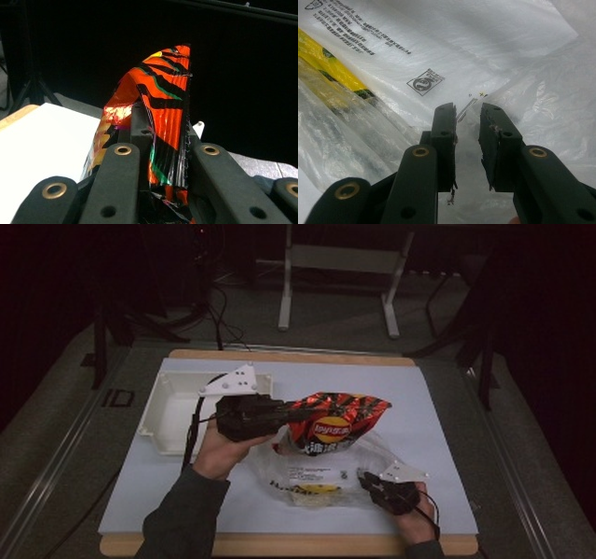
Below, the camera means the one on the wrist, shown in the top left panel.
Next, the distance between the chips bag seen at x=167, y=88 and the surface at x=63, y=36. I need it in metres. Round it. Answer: Around 1.46 metres.
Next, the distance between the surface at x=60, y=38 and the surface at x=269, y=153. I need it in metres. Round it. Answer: Around 1.60 metres.
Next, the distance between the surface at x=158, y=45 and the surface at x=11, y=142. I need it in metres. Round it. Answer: Around 0.96 metres.
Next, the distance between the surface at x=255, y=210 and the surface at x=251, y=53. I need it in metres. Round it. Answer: Around 1.23 metres.
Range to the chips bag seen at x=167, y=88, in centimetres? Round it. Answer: Around 10 centimetres.
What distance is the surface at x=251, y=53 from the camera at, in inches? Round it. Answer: Around 44 inches.
